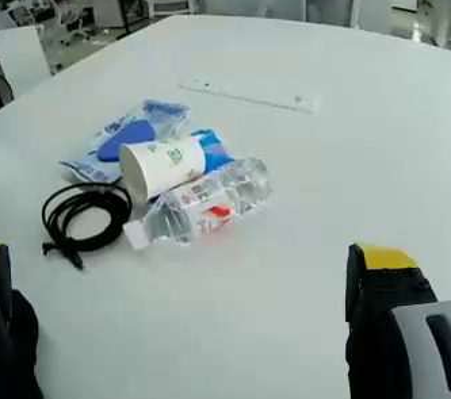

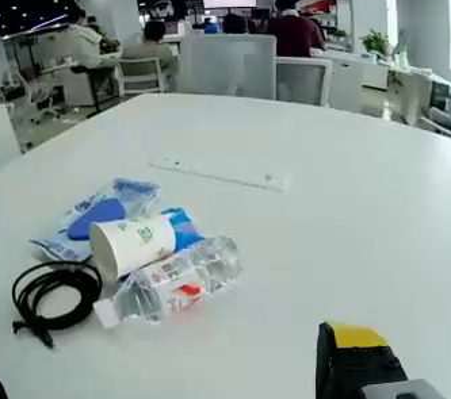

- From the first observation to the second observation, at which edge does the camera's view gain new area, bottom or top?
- top
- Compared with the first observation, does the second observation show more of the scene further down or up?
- up
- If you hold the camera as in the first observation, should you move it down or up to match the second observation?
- up
